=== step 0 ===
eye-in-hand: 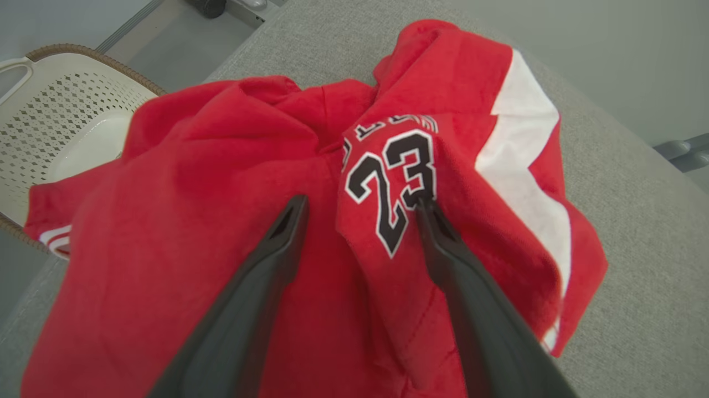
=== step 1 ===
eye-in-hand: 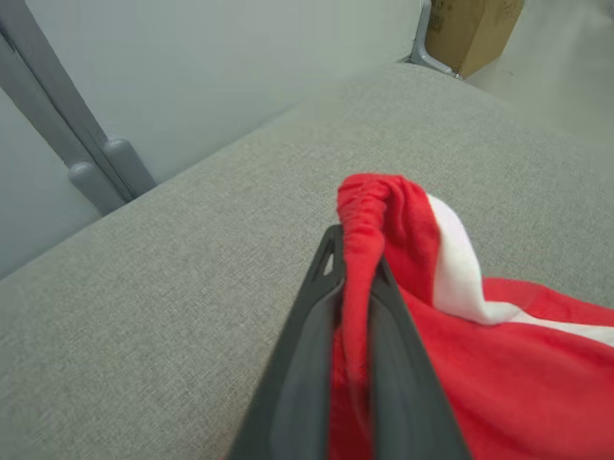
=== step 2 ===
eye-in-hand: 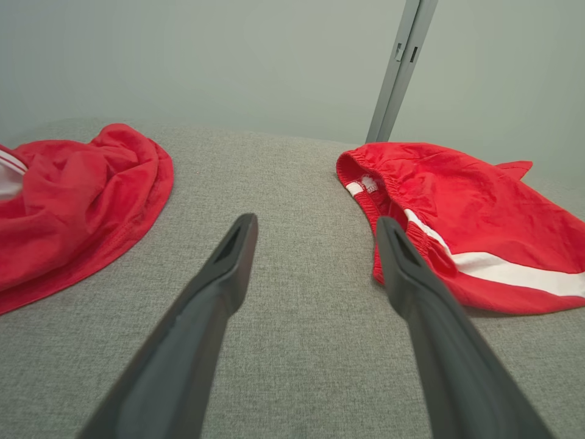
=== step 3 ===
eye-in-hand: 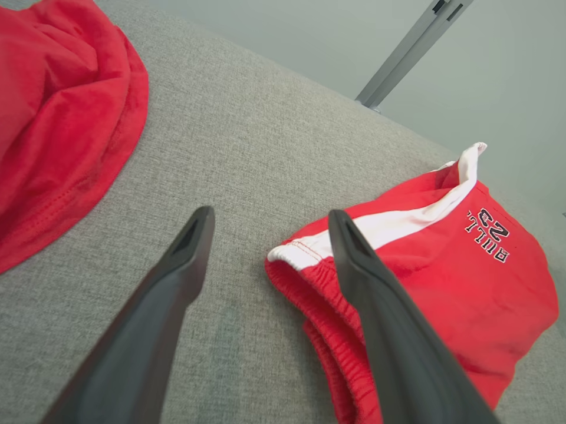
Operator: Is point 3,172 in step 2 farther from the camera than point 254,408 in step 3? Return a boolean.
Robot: true
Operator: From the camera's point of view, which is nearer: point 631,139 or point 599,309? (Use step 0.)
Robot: point 599,309
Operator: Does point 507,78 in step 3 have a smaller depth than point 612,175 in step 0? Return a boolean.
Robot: false
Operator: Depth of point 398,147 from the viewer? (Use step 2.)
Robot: 35.2 centimetres
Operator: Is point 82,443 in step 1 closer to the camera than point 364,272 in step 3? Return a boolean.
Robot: false
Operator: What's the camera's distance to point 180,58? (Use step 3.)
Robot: 22.6 centimetres
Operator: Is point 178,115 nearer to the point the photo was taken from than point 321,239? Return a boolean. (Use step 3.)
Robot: false
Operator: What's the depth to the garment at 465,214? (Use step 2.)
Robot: 29.7 centimetres
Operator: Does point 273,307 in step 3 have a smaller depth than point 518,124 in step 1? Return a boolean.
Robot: true
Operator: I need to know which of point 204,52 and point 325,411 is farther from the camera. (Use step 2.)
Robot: point 204,52
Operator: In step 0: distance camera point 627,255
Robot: 17.3 centimetres
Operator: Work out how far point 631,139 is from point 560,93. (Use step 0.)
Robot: 7.2 centimetres
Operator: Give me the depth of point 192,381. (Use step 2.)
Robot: 6.2 centimetres
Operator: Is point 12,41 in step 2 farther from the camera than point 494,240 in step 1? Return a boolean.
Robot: true
